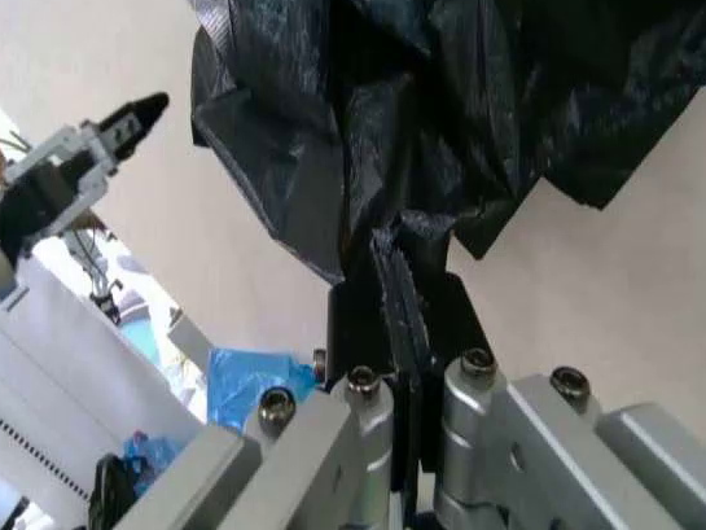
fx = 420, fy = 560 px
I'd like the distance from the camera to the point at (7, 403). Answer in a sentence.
The point at (7, 403) sits 91.1 cm from the camera.
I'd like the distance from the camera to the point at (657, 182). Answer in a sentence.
The point at (657, 182) sits 35.1 cm from the camera.
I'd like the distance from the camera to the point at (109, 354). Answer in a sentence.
The point at (109, 354) sits 104.7 cm from the camera.
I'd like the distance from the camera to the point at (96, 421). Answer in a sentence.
The point at (96, 421) sits 98.4 cm from the camera.
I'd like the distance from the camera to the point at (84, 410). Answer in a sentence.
The point at (84, 410) sits 97.9 cm from the camera.
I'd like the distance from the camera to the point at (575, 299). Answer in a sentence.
The point at (575, 299) sits 43.5 cm from the camera.
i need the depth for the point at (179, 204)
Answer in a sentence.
From the viewpoint of this photo, the point at (179, 204) is 52.7 cm away.
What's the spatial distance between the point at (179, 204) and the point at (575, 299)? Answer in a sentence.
The point at (575, 299) lies at a distance from the point at (179, 204) of about 46.4 cm.
